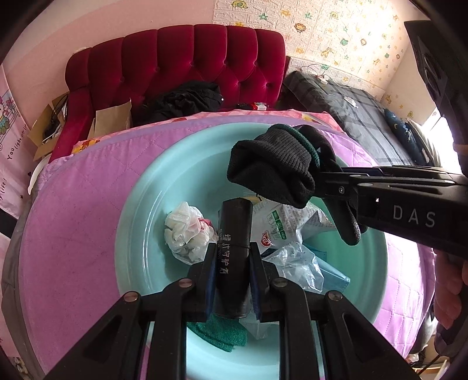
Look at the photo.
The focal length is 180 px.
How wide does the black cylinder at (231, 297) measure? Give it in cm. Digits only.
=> 1.9
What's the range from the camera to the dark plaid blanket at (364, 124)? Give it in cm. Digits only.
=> 87.1
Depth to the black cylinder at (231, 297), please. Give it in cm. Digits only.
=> 9.6
